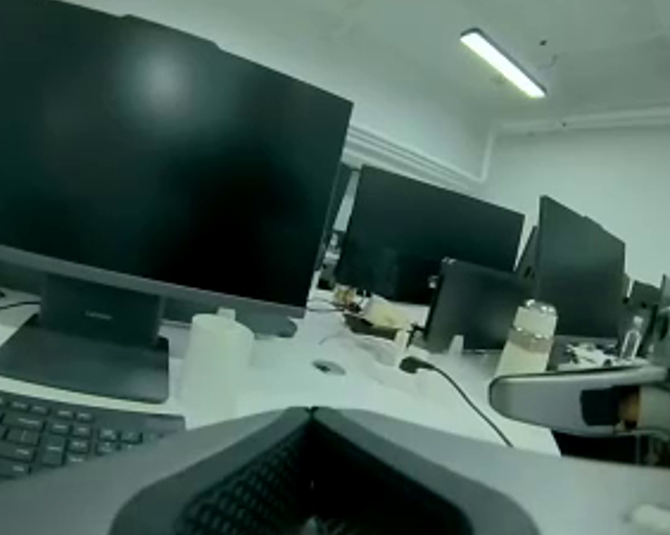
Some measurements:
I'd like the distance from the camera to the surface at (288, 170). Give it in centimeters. 46 centimeters
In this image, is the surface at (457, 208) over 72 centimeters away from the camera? Yes
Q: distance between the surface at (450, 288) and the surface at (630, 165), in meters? 3.77 meters
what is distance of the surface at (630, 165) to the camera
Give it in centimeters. 314 centimeters
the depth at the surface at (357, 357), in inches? 30 inches
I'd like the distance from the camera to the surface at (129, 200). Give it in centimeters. 37 centimeters
